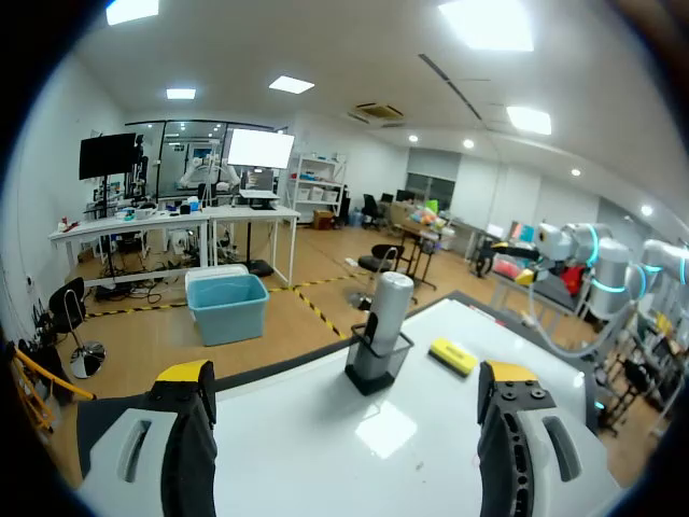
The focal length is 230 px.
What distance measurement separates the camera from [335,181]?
202.75 inches

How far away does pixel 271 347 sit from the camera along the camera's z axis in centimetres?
141.5

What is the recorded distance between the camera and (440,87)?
207.0 cm

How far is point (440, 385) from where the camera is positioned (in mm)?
371

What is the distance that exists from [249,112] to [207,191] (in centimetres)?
339.7

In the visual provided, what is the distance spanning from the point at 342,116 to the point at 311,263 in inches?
138.82

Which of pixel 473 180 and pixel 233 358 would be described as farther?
pixel 473 180

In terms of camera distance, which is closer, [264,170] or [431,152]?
[264,170]

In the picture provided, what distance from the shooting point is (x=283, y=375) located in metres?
0.343

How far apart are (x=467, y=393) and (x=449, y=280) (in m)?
3.262

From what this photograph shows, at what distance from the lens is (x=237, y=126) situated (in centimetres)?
422.9

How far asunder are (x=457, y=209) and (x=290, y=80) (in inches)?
178.05

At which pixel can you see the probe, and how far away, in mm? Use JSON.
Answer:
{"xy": [385, 313], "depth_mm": 298}

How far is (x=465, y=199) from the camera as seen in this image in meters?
4.784

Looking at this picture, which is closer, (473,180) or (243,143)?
(243,143)

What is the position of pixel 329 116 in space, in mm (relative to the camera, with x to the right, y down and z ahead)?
(-454, -3387, 4336)

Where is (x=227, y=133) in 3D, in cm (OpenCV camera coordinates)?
(-293.3, -321.1, 419.9)

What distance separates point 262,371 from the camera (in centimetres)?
34.2
